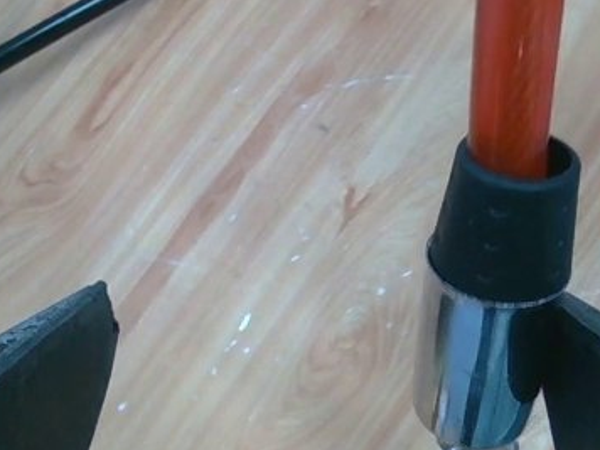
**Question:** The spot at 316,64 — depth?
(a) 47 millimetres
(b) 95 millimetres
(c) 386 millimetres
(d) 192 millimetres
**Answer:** (c)

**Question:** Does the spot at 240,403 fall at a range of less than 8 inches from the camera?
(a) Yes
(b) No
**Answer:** (b)

